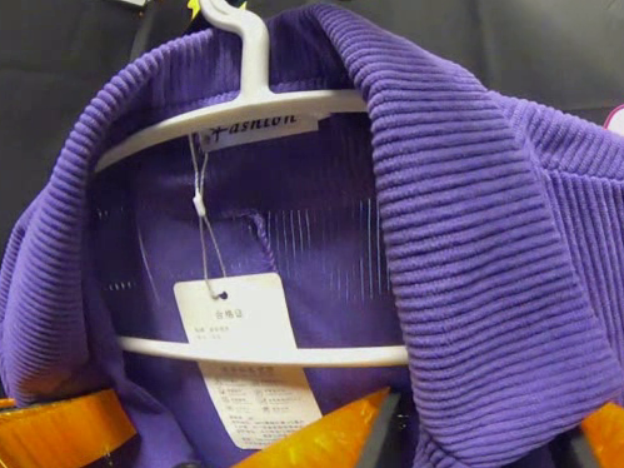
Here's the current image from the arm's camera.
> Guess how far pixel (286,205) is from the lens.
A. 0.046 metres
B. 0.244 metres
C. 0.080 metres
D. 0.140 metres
D
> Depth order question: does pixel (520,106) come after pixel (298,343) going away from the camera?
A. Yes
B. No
B
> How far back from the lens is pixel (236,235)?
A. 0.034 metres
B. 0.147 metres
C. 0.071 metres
B
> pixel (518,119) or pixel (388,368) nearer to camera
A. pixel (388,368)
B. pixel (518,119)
B
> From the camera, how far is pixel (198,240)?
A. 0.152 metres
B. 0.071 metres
A
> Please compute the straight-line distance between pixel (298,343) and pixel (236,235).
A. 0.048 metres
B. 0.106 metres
A
